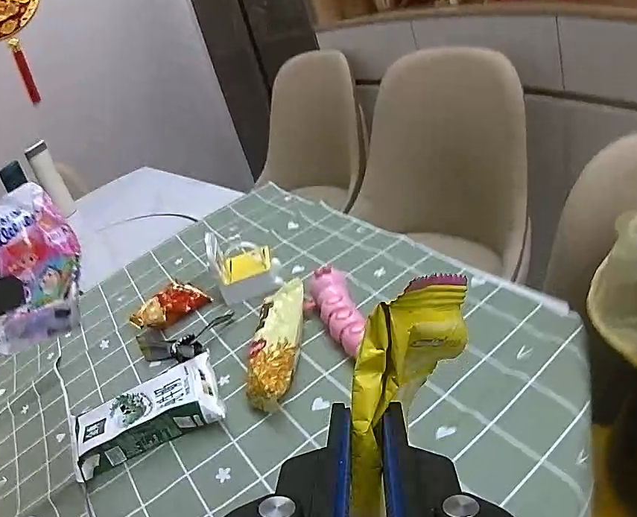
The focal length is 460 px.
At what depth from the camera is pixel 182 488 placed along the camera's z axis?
0.330 m

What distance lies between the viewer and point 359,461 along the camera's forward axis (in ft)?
0.343

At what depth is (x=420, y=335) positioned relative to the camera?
121 mm

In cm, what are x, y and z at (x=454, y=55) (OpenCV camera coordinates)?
(28.9, -45.6, 92.0)

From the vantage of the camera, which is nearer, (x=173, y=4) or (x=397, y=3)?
(x=397, y=3)

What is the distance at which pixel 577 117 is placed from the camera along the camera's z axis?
880 millimetres

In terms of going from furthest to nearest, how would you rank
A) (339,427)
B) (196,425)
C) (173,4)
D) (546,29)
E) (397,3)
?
(173,4) → (397,3) → (546,29) → (196,425) → (339,427)

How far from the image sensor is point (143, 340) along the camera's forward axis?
482mm

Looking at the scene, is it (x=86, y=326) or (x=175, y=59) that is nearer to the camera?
(x=86, y=326)

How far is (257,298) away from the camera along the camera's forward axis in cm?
52.4

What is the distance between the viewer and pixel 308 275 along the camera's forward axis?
534mm

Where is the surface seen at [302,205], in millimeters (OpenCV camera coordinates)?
(-25, -79, 695)

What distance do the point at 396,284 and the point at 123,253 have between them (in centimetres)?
51.8

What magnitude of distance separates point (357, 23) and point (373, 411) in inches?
54.04

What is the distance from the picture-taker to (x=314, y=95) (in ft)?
4.555

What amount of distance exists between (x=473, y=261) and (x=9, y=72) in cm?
194.4

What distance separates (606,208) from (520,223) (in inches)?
19.68

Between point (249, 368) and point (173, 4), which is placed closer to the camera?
point (249, 368)

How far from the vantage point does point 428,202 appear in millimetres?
1083

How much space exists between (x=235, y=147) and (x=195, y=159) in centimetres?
22.0

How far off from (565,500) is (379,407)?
0.220 m

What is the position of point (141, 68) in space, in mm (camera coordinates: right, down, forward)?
(-821, -881, 1890)

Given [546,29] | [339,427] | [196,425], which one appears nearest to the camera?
[339,427]
